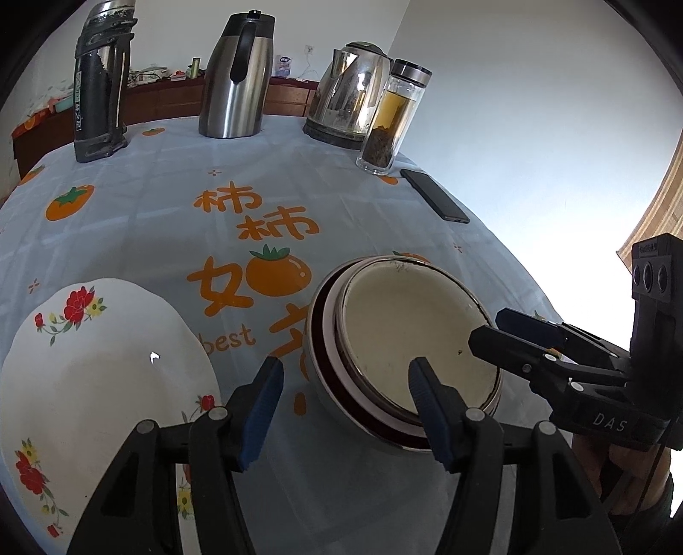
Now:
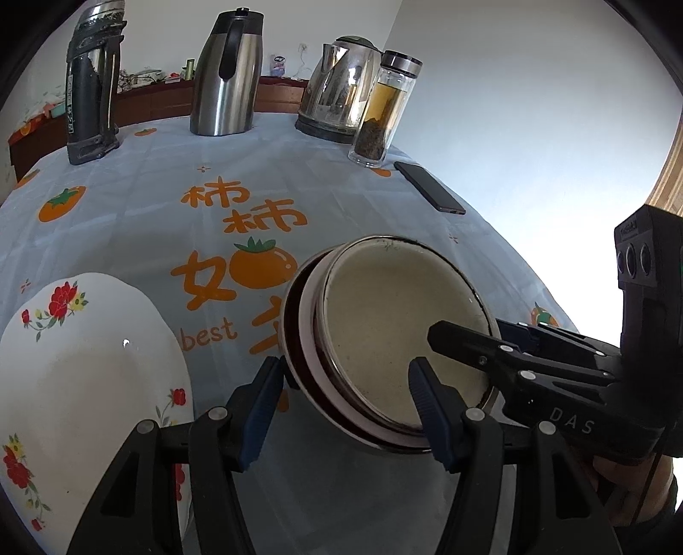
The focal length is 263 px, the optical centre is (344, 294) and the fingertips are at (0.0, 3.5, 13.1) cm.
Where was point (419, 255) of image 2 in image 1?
[428, 276]
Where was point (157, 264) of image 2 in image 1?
[172, 270]
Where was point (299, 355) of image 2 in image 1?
[326, 363]
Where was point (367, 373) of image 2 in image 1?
[384, 380]
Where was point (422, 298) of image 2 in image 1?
[432, 311]
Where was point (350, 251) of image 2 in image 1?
[364, 271]
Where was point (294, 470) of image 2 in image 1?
[312, 469]
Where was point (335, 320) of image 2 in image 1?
[353, 332]
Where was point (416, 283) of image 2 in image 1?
[427, 297]
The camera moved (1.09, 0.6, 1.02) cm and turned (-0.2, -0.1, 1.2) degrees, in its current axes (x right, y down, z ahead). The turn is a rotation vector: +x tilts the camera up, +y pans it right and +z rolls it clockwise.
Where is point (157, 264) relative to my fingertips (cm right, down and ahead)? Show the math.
In image 1: (172, 270)
Lens distortion: too large to triangulate
Depth ≈ 17.7 cm
Right of the camera ≈ -15.5 cm
Down from the camera ≈ -2.4 cm
From the fingertips = (right, down, depth) - fingertips = (-15.5, -2.4, 17.7) - (0.0, 3.5, 13.1) = (-15.5, -5.9, 4.6) cm
Between the fingers? no
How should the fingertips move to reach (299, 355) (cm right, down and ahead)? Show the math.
In image 1: (326, 363)
Lens distortion: small
With the camera's turn undone = (326, 363) rotated by (0.2, 0.1, -1.2) degrees = (328, 362)
Parallax in x = 328 - 299 = 29 px
Pixels from centre = 328 - 344 = -16 px
Depth = (focal length × move right - pixels from centre × move ahead) / parallax = (263 × 1.09 - (-16) × 1.02) / 29 = (286.67 - (-16.32)) / 29 = 302.99 / 29 = 10.4 cm
Right of the camera = (x - centre x) × depth / focal length = (299 - 344) × 10.4 / 263 = -1.8 cm
Down from the camera = (y - centre y) × depth / focal length = (355 - 294) × 10.4 / 263 = 2.4 cm
From the fingertips = (right, down, depth) - fingertips = (-1.8, 2.4, 10.4) - (0.0, 3.5, 13.1) = (-1.8, -1.1, -2.7) cm
Between the fingers? maybe
